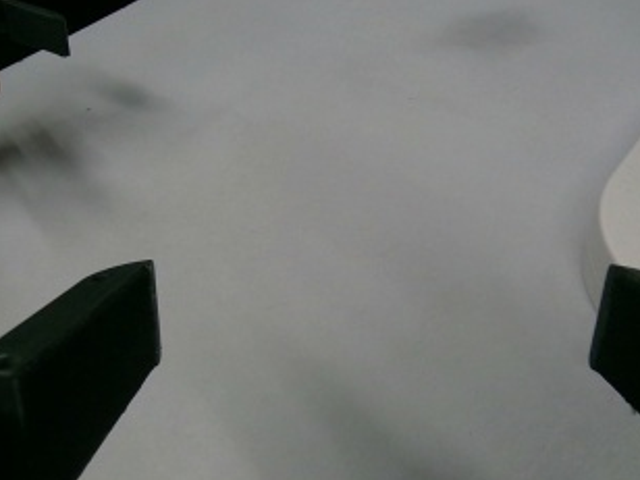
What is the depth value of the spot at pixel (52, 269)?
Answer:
25.5 centimeters.
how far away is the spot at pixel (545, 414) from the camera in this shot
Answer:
14.4 centimeters.
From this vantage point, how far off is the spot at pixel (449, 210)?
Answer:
20.8 centimeters.
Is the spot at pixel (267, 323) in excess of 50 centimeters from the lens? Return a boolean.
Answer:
False
